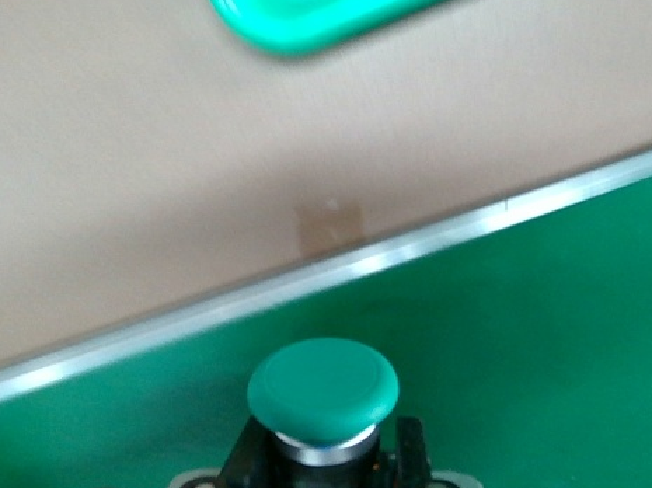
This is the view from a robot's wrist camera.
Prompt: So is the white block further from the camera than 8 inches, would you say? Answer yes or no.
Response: I can't find the white block in this picture.

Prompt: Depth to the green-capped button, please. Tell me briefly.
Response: I'd say 5.4 inches.

